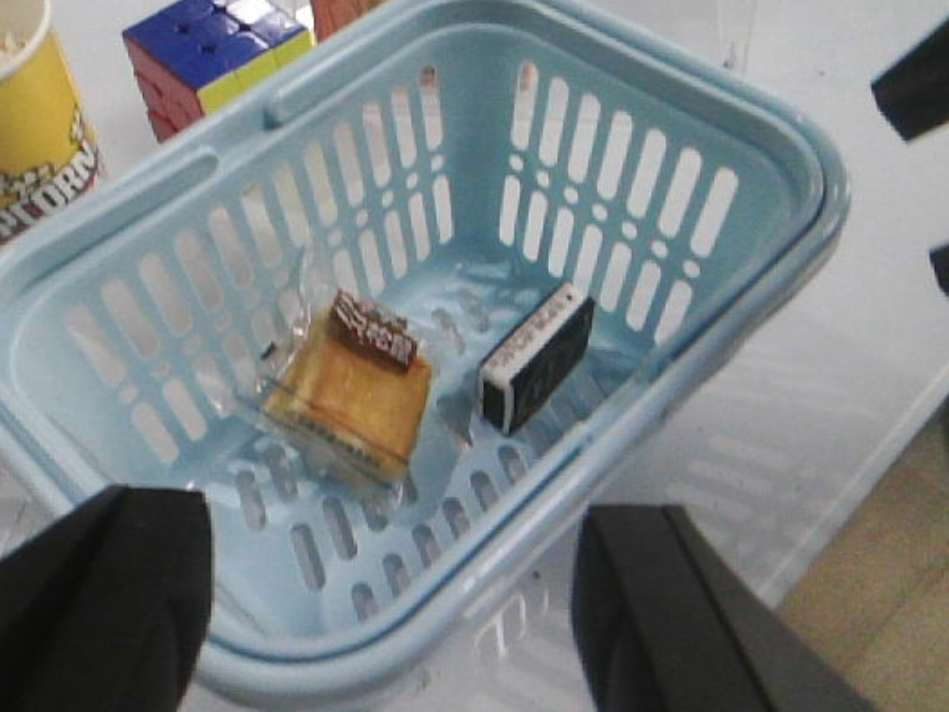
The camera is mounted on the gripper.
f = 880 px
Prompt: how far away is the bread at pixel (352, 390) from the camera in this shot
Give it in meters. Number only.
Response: 0.443

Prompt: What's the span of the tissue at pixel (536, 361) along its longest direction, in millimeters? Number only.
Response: 86

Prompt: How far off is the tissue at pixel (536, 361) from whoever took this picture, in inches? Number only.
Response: 17.7

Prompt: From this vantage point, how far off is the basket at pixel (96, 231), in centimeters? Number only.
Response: 36.1

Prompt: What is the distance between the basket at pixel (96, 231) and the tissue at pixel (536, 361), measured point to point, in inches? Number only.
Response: 8.6

